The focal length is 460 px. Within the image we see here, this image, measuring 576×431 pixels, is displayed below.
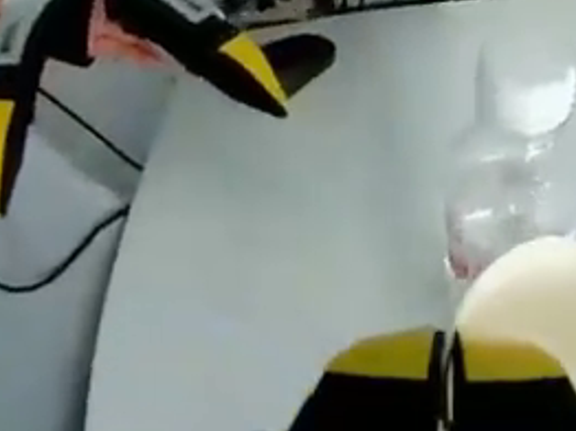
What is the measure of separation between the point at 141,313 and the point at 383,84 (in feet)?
0.919

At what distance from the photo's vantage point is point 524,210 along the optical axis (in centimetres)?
14.3

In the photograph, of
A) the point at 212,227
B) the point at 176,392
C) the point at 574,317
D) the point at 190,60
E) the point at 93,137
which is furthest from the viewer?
the point at 93,137

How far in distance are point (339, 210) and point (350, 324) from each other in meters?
0.088

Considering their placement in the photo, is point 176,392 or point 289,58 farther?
point 289,58

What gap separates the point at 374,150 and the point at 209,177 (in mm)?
139

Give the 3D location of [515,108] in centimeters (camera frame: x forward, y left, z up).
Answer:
(11.6, -6.4, 3.0)

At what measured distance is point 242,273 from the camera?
319mm

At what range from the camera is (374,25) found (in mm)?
457

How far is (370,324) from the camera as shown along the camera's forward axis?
0.891ft

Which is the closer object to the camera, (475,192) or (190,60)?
(475,192)

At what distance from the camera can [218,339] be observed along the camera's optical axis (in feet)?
0.969

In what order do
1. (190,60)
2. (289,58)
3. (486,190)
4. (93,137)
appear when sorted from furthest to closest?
(289,58) → (93,137) → (190,60) → (486,190)

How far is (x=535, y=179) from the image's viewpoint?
0.447 feet

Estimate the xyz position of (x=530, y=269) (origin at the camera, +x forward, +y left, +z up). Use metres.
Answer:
(0.111, -0.063, -0.016)

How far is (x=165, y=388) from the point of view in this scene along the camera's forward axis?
0.935 ft

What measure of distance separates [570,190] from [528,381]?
250 mm

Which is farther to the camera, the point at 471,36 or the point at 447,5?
the point at 447,5

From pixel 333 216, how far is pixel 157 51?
16.2 centimetres

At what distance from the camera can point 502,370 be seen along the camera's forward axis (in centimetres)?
8.7

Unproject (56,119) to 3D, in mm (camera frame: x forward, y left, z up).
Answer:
(352, 202, 67)

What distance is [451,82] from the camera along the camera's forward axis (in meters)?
0.372

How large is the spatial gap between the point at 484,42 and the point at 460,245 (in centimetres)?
30.5
